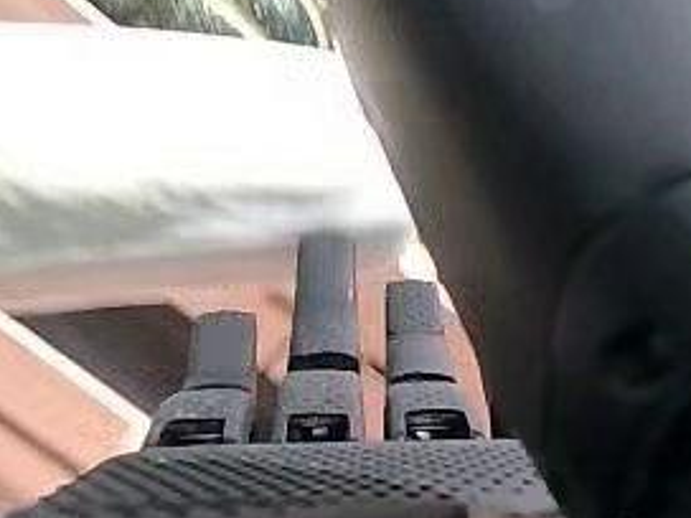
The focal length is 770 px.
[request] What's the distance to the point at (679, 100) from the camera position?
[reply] It's 0.053 m away.
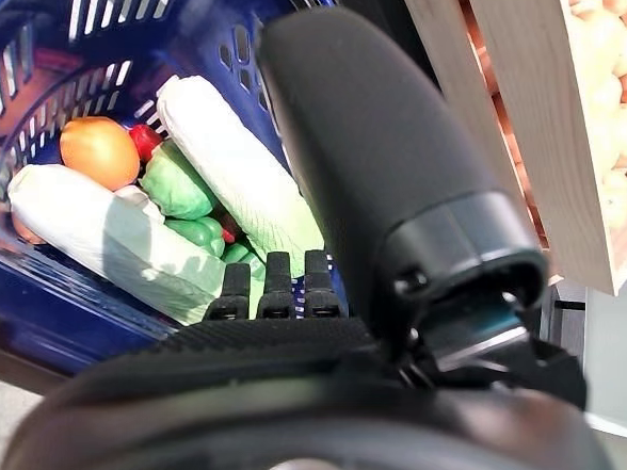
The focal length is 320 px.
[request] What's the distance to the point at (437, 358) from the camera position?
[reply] It's 0.055 m away.
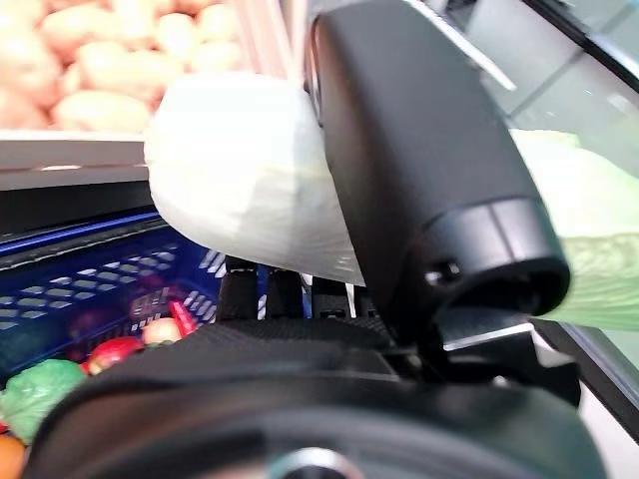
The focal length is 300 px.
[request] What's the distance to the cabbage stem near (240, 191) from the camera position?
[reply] It's 0.110 m away.
